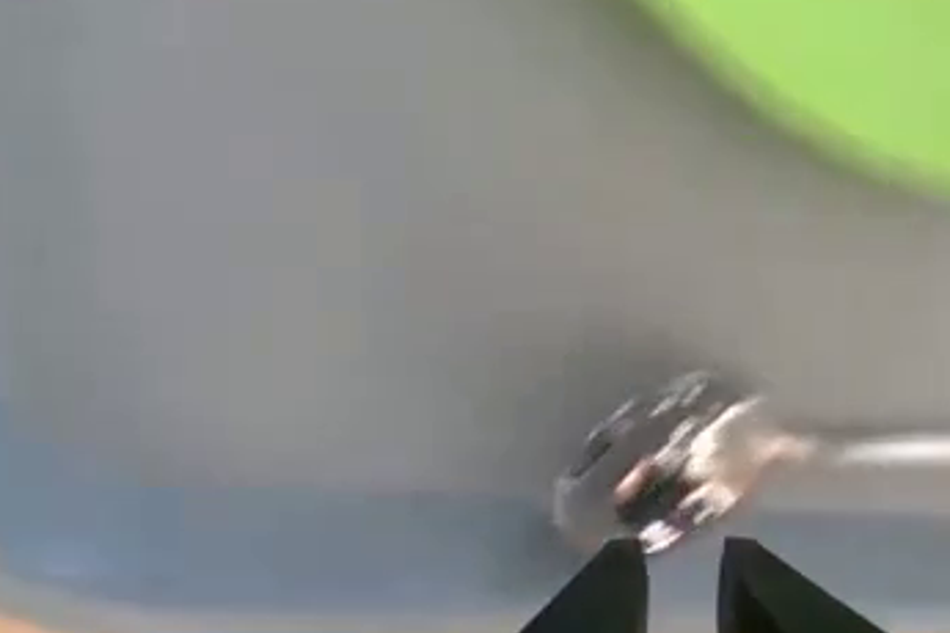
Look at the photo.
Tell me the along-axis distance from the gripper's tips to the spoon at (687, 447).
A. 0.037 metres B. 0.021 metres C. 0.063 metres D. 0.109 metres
C. 0.063 metres
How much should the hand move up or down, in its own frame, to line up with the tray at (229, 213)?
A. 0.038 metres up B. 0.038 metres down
A. 0.038 metres up
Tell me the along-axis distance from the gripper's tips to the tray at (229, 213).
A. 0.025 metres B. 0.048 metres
B. 0.048 metres
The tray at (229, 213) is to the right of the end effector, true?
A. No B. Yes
A. No
